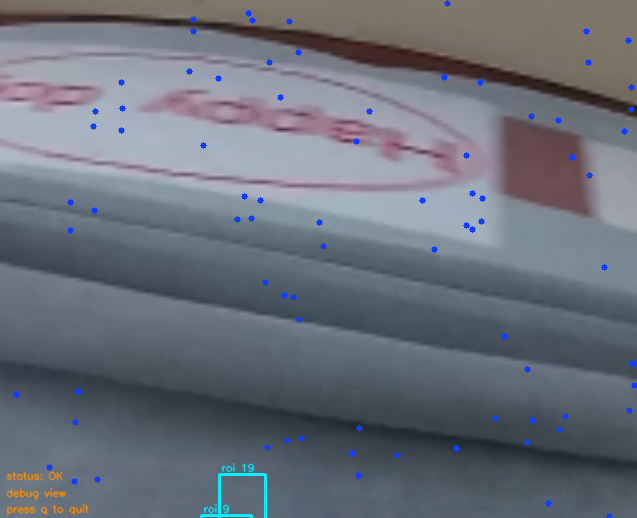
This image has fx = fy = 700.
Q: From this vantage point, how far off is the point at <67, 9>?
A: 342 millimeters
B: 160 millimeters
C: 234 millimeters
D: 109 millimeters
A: A
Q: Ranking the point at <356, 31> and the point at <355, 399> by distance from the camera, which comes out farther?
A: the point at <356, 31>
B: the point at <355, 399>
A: A
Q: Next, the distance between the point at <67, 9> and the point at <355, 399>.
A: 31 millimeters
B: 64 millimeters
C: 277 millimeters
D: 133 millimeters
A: C
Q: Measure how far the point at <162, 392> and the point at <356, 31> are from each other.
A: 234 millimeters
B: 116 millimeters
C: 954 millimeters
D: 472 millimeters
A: A
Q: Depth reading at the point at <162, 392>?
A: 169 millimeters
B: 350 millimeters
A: A
